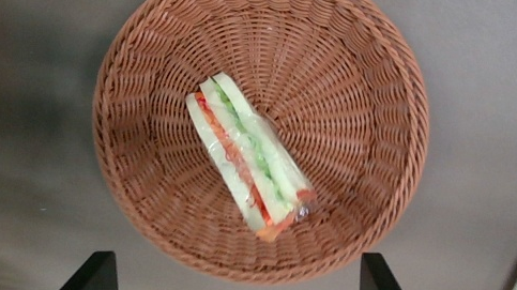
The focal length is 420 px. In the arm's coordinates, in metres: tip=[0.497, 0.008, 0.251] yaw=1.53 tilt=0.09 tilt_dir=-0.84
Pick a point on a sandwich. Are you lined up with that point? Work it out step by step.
Sandwich: at (251, 161)
Spot straight below the gripper: (269, 142)
Offset right in the image: about -0.015 m
Offset up in the image: about -0.012 m
Image right, in the arm's axes = (cos(yaw), sin(yaw)) = (cos(1.53), sin(1.53)) = (0.041, 0.999)
Image up, in the arm's axes = (-sin(yaw), cos(yaw)) = (-0.999, 0.041)
Move = offset right * image right + offset up * image up = -0.015 * (0.041, 0.999) + (-0.012) * (-0.999, 0.041) = (0.011, -0.015) m
Goal = tip + move = (0.497, 0.008) + (0.011, -0.015) = (0.508, -0.007) m
Distance to move = sqrt(0.011^2 + (-0.015)^2) = 0.019 m
Lined up (within 0.02 m)? 0.019 < 0.02, so yes
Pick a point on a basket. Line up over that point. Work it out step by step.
Basket: at (323, 77)
Spot straight below the gripper: (269, 142)
Offset right in the image: about 0.045 m
Offset up in the image: about 0.044 m
Image right, in the arm's axes = (cos(yaw), sin(yaw)) = (cos(1.53), sin(1.53)) = (0.041, 0.999)
Image up, in the arm's axes = (-sin(yaw), cos(yaw)) = (-0.999, 0.041)
Move = offset right * image right + offset up * image up = 0.045 * (0.041, 0.999) + 0.044 * (-0.999, 0.041) = (-0.042, 0.047) m
Goal = tip + move = (0.497, 0.008) + (-0.042, 0.047) = (0.455, 0.055) m
Distance to move = sqrt((-0.042)^2 + 0.047^2) = 0.063 m
Lined up already (within 0.02 m)? 0.063 >= 0.02, so no
